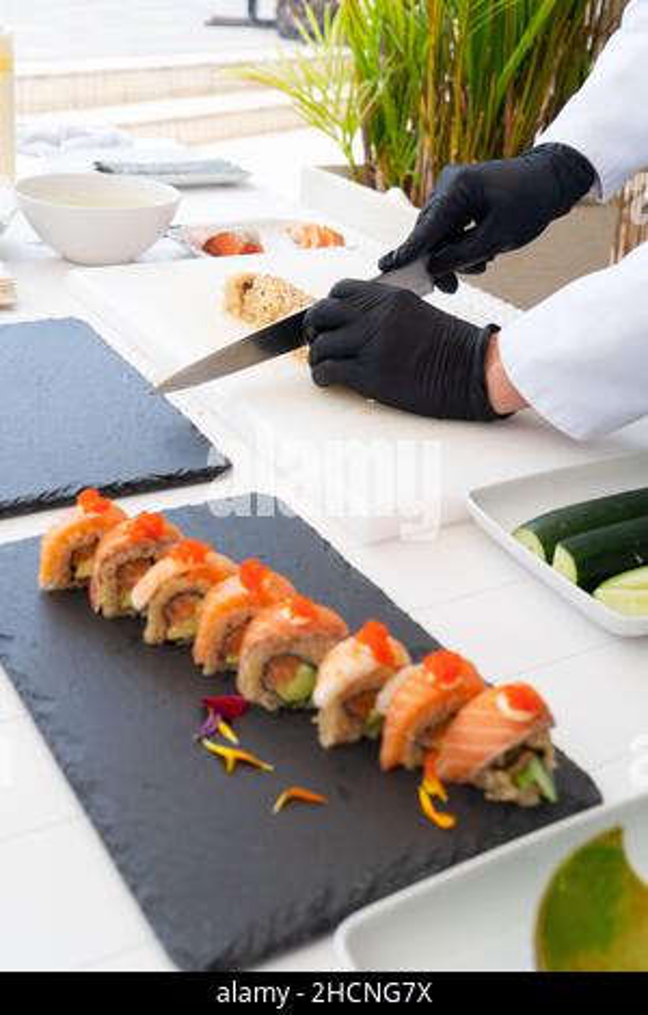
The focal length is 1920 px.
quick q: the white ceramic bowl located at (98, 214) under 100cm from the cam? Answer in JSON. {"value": false}
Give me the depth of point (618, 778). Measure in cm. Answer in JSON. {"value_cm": 97.6}
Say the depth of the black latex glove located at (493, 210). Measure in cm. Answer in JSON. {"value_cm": 142.0}
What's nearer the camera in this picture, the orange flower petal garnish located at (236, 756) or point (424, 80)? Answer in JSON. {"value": "orange flower petal garnish located at (236, 756)"}
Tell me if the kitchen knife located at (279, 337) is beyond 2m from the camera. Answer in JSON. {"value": false}
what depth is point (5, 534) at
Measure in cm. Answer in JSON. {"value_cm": 113.1}
